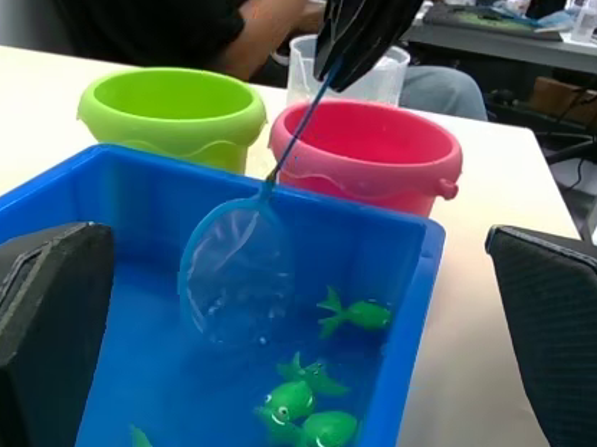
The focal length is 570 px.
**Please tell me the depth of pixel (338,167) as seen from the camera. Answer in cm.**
29.5 cm

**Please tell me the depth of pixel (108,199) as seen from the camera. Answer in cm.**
31.5 cm

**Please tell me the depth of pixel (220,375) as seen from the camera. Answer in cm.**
25.2 cm

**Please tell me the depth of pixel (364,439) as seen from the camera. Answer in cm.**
15.8 cm

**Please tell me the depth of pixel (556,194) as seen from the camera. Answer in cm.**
52.2 cm

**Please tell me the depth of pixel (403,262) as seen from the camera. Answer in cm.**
27.4 cm

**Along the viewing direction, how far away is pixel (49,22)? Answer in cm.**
99.5 cm

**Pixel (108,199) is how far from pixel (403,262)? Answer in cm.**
16.6 cm

